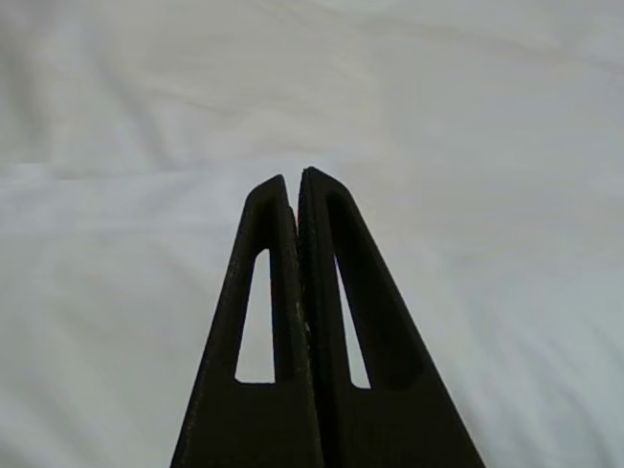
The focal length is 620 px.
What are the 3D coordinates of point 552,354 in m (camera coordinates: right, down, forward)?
(0.188, 0.095, 0.515)

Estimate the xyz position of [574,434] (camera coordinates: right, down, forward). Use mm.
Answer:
(204, 158, 515)

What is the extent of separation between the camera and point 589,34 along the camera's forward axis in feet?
2.965

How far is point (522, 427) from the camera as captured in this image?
51.0cm

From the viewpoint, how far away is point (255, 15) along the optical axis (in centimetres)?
63.4

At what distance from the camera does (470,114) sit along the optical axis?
0.675 meters

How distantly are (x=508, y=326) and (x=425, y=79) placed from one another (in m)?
0.293

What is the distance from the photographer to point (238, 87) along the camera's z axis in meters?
0.578

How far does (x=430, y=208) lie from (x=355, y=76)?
0.566 feet

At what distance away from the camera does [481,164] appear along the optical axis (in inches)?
24.72

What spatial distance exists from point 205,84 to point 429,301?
27.6 cm

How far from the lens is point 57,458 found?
0.321m

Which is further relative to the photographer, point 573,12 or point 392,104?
point 573,12

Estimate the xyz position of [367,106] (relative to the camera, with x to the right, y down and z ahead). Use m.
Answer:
(0.052, -0.125, 0.618)

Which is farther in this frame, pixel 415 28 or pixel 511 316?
pixel 415 28

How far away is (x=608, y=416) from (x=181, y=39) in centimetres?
49.5

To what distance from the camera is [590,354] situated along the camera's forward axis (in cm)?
52.8

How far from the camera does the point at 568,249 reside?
58.2cm

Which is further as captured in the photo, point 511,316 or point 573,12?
point 573,12

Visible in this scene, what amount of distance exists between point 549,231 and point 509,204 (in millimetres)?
42

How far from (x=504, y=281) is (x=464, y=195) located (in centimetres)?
9.8
